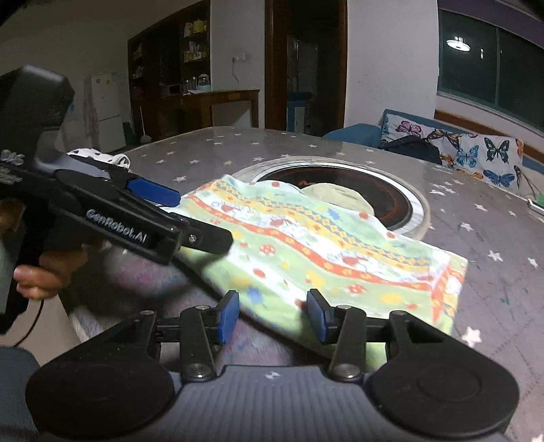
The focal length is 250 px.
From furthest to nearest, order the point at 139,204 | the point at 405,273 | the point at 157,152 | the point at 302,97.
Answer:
1. the point at 302,97
2. the point at 157,152
3. the point at 405,273
4. the point at 139,204

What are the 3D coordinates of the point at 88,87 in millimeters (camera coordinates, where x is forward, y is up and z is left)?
(2729, 2382, 2960)

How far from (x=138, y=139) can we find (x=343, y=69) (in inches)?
144.18

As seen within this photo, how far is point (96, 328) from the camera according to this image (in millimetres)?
154

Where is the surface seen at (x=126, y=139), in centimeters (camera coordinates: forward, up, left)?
(367.8, 167.5, 255.5)

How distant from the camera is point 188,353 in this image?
65 mm

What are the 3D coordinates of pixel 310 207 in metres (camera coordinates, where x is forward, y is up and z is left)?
(0.257, 0.029, -0.040)

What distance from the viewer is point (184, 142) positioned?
646 millimetres

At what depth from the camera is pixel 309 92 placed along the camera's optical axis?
327.9 cm

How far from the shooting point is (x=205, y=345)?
7.0cm

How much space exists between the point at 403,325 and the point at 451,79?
9.435ft

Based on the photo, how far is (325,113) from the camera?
358.6 centimetres

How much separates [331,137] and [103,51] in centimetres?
436.5

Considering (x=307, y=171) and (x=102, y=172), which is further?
(x=307, y=171)

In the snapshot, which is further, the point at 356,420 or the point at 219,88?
the point at 219,88

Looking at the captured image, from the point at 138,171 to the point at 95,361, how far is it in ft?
1.62

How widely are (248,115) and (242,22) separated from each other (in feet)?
3.70

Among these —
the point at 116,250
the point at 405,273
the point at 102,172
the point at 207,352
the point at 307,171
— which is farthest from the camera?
the point at 307,171

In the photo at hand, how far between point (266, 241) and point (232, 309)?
0.10 meters

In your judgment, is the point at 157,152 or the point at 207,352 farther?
the point at 157,152

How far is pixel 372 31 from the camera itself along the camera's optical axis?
57.02 inches

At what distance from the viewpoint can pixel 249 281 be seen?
17.4 cm

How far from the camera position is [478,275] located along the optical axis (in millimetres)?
198
